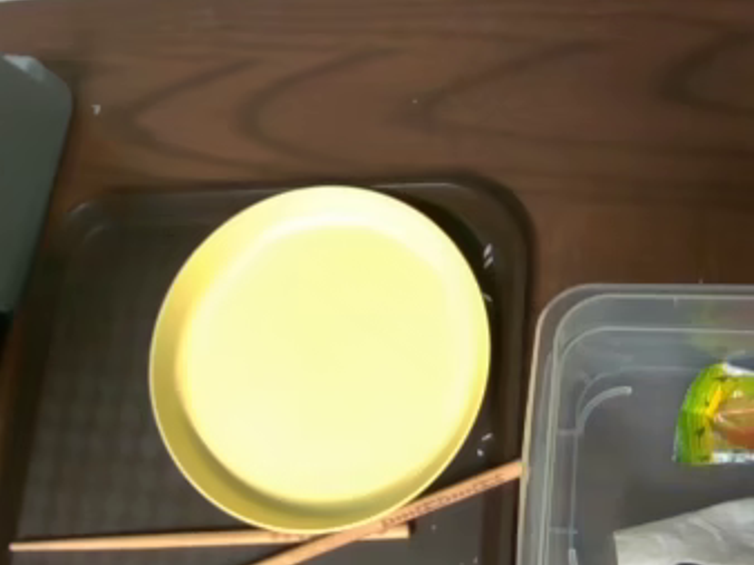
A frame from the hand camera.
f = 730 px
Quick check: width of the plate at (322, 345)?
18.4 cm
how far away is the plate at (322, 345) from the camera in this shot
39.5 cm
